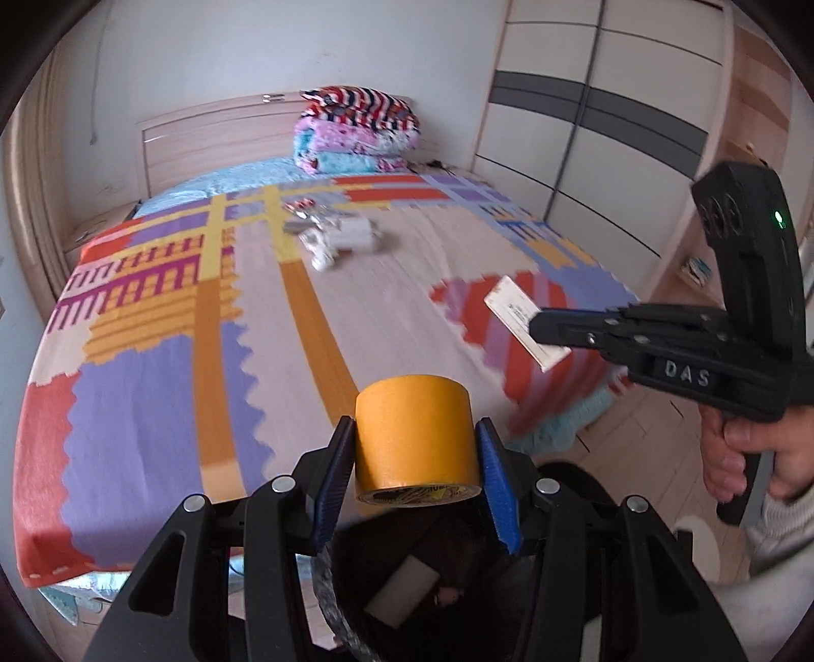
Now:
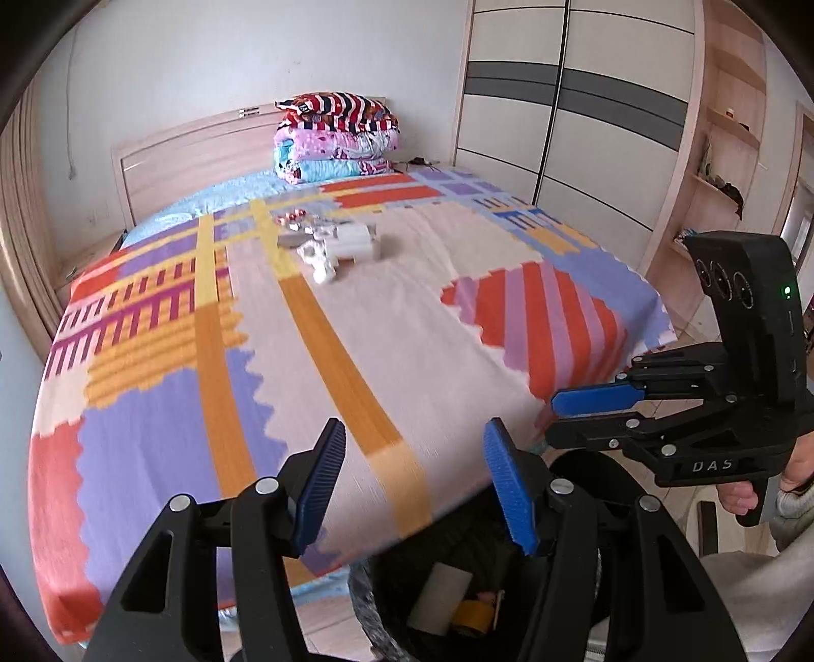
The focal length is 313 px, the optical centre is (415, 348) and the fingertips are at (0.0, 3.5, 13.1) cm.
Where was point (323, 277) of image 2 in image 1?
[321, 265]
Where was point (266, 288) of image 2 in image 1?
[266, 269]
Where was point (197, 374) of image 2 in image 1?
[192, 341]
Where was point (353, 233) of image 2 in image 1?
[355, 227]
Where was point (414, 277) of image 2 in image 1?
[408, 273]
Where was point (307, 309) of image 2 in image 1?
[302, 293]
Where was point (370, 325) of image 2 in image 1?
[359, 314]
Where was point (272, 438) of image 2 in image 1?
[252, 406]
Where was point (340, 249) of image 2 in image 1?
[340, 240]
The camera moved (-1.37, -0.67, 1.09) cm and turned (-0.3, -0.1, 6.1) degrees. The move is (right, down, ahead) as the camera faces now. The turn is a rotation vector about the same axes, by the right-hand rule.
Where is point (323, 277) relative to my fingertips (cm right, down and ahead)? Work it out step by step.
Same point in image 1: (321, 265)
Lens distortion: too large to triangulate
Depth by eye ~ 27.7 cm
Right of the camera ~ -8.6 cm
Down from the camera ~ -6.5 cm
From the fingertips = (right, down, depth) - fingertips = (-8.6, -6.5, 27.7) - (0.0, 3.5, 13.1) = (-8.6, -10.0, 14.6) cm
Would closing now pinch that exact spot? no
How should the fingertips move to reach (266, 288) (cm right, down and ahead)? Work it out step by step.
Same point in image 1: (266, 269)
Lens distortion: too large to triangulate
Depth by eye ~ 26.8 cm
Right of the camera ~ -14.1 cm
Down from the camera ~ -5.6 cm
From the fingertips = (right, down, depth) - fingertips = (-14.1, -5.6, 26.8) - (0.0, 3.5, 13.1) = (-14.1, -9.1, 13.7) cm
Would closing now pinch that exact spot? no
